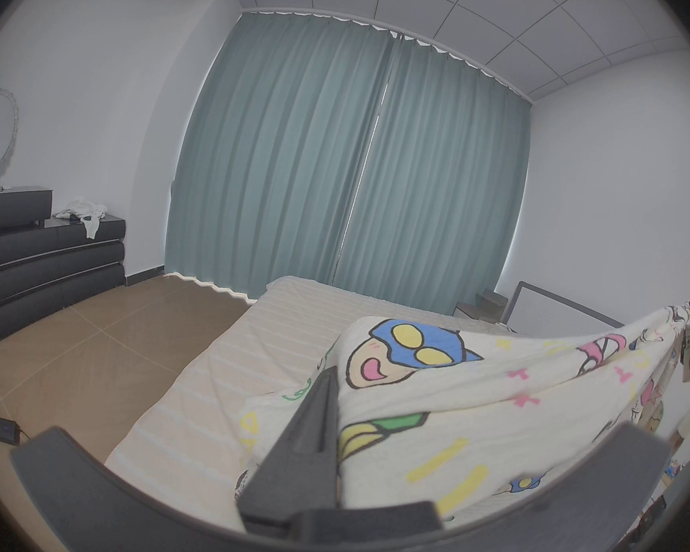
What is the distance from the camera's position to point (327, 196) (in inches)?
62.02

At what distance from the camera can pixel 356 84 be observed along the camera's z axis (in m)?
1.325

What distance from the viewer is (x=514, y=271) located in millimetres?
1665

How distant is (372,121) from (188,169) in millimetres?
1672

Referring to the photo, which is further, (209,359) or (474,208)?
(474,208)

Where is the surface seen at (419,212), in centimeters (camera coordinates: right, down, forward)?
(63.6, -53.2, 164.7)

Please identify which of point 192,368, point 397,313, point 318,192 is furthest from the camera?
point 318,192

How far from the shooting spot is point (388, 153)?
150.7cm

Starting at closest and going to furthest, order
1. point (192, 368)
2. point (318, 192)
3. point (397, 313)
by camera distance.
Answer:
point (192, 368) → point (397, 313) → point (318, 192)

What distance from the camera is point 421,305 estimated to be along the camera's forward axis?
186.3cm

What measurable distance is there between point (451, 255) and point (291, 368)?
169.1 cm

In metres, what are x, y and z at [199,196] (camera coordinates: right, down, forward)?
(-1.294, -0.696, 1.509)

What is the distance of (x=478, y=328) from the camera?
1366 millimetres

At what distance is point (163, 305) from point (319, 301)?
1255mm

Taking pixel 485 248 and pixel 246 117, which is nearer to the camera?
pixel 246 117

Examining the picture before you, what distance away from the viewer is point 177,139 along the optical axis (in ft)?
4.120

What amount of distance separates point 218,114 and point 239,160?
1.737 ft

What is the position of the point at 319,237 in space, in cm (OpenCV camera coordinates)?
(-20.7, -31.9, 165.9)

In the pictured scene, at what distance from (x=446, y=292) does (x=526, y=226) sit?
104.6cm

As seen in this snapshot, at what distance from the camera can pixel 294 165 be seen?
1.503 metres

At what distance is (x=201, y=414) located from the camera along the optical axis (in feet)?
1.124

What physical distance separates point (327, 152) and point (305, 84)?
66.9cm

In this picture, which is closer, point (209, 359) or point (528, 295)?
point (209, 359)
